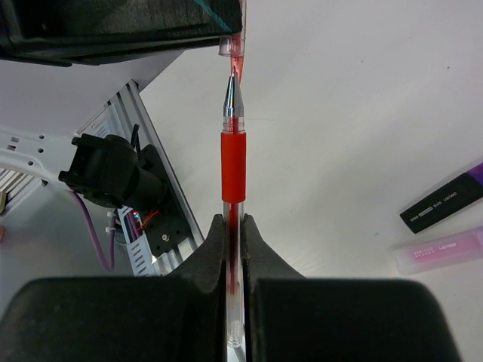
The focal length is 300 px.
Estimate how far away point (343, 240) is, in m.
0.328
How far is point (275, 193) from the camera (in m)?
0.388
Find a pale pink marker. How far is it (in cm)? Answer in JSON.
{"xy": [458, 248], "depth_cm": 26.6}
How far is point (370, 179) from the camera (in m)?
0.337
